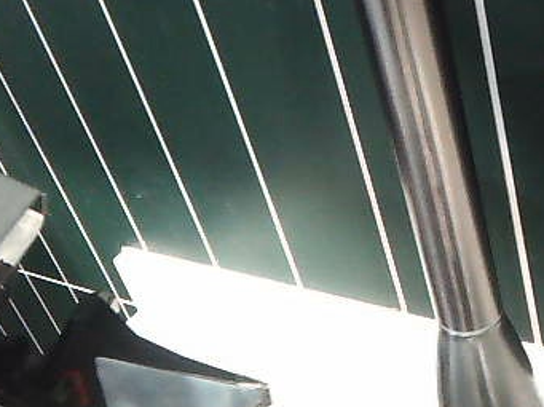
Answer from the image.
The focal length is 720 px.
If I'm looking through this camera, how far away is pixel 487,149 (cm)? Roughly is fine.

Close to 30 cm.

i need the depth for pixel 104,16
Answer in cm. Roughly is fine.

Maybe 43 cm.

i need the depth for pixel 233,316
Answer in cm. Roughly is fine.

About 49 cm from the camera.

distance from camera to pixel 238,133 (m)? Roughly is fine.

Roughly 0.41 m.

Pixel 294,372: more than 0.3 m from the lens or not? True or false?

true

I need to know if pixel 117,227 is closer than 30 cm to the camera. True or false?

false

